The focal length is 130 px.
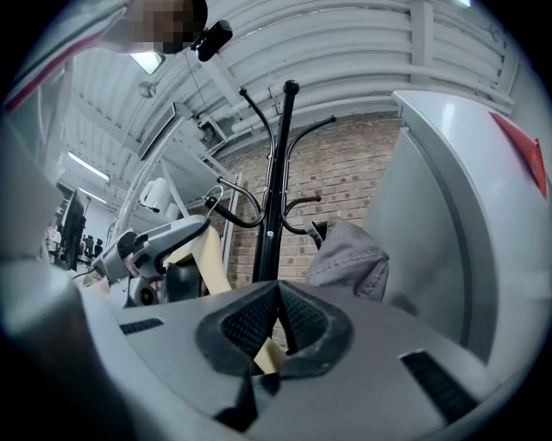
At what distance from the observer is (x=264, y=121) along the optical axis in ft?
1.055

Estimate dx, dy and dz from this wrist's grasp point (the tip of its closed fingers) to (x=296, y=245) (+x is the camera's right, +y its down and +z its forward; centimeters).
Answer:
(12.2, 11.2, 65.9)

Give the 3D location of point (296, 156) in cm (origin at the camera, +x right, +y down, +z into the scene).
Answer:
(16.1, -51.5, 103.3)

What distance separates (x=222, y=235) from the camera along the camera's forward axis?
1.050m

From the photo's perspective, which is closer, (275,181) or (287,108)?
(287,108)

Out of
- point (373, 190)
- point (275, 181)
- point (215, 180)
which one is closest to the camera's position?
point (275, 181)

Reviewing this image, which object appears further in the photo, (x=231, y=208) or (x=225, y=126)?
(x=225, y=126)

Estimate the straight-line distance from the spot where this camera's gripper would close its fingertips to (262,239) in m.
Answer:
0.157

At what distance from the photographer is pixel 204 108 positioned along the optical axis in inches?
48.70

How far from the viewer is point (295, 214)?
842 millimetres

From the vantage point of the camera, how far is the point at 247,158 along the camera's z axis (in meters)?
1.320

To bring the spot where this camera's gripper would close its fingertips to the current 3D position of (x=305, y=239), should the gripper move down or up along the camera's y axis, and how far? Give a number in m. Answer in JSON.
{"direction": "down", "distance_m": 0.079}

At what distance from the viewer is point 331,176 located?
0.829 meters

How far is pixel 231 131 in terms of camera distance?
1409 millimetres

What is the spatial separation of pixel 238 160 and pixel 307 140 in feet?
2.544

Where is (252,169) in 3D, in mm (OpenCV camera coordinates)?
(-238, -465, 1203)

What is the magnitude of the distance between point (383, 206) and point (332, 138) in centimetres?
89.7

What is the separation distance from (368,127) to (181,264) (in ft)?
4.656

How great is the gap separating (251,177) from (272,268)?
105.4 centimetres

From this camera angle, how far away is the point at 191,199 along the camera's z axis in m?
1.276

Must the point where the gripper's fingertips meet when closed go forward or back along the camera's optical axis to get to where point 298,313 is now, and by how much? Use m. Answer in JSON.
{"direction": "back", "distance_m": 0.028}

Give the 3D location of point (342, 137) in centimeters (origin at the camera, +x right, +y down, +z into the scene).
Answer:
(54.1, -66.0, 91.0)

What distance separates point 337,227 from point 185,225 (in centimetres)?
20.4

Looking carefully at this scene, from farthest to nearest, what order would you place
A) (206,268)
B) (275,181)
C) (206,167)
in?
(206,167) → (275,181) → (206,268)

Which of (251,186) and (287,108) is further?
(251,186)

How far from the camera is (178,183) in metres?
0.981
